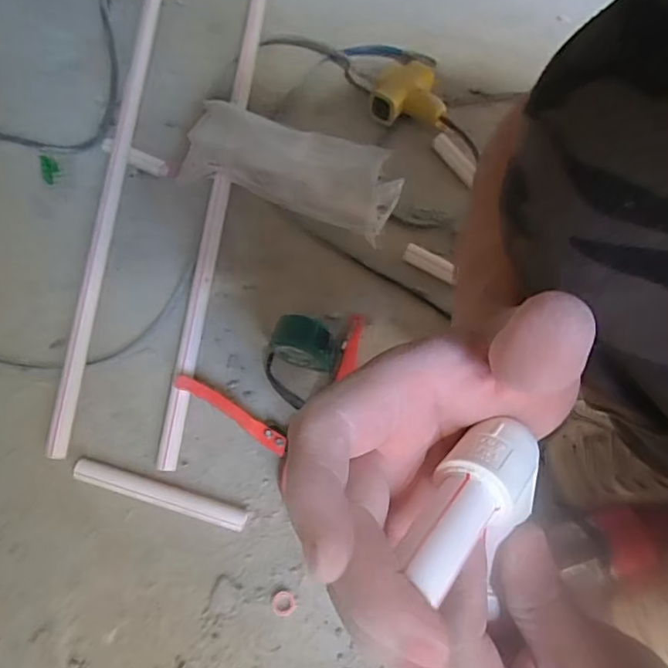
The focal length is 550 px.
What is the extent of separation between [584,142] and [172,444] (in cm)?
48.0

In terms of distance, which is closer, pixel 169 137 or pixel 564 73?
pixel 564 73

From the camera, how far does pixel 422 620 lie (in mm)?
142

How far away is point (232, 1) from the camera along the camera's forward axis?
0.808m

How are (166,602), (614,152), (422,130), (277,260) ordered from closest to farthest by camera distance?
(614,152) → (166,602) → (277,260) → (422,130)

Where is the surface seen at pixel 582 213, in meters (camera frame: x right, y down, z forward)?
(0.078, -0.037, 0.178)

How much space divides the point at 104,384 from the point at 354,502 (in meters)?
0.468

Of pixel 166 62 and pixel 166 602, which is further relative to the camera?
pixel 166 62

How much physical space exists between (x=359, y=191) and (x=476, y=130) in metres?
0.182

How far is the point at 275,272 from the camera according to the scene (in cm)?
63.1

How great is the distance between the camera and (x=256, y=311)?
0.613 meters

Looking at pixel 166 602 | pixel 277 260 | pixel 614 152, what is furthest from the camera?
pixel 277 260

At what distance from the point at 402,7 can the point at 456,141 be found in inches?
11.10

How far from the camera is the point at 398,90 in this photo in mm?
691

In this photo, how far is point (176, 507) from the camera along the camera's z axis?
1.675 ft

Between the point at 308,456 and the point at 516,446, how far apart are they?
0.283 feet

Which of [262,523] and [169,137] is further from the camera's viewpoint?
[169,137]

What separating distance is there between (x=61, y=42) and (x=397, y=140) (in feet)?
1.587

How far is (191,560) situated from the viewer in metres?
0.504

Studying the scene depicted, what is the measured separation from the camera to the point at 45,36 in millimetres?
778

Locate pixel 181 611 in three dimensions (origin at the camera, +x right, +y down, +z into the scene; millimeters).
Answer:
(-141, 255, 484)

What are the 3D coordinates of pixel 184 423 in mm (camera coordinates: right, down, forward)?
(-154, 93, 555)

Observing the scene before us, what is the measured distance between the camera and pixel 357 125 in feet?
2.396
